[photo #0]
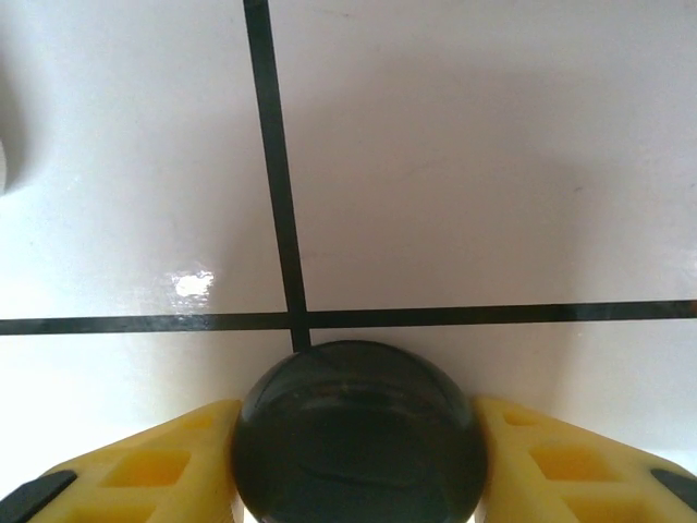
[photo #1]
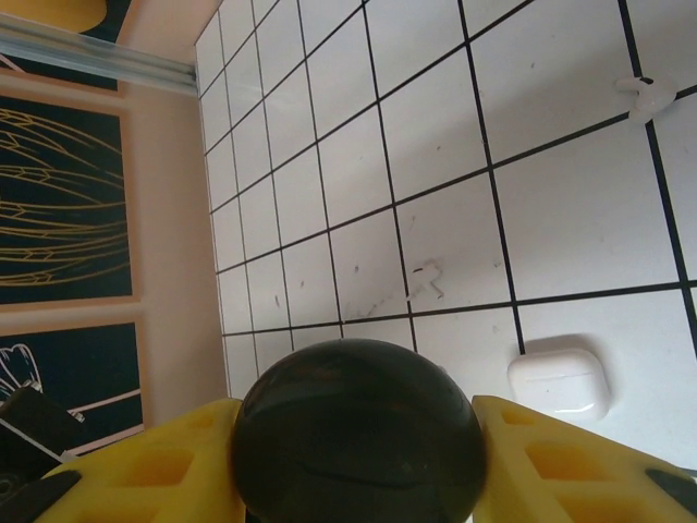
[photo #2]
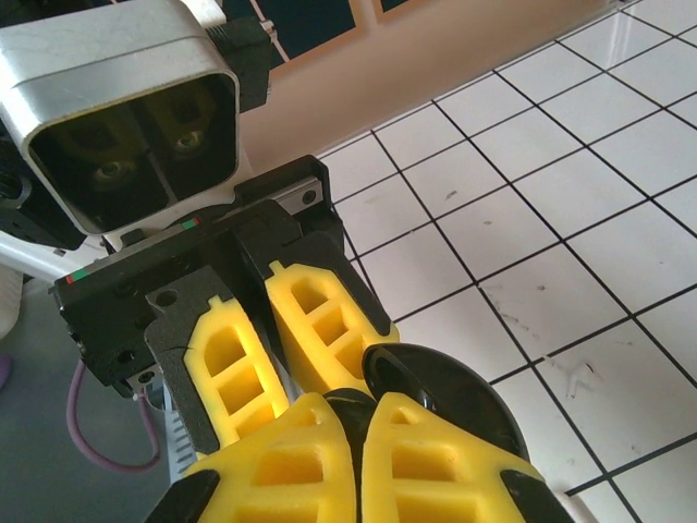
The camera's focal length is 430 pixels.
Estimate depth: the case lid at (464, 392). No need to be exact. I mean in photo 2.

about 9cm

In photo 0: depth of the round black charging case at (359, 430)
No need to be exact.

about 7cm

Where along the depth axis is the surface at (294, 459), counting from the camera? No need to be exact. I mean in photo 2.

about 7cm

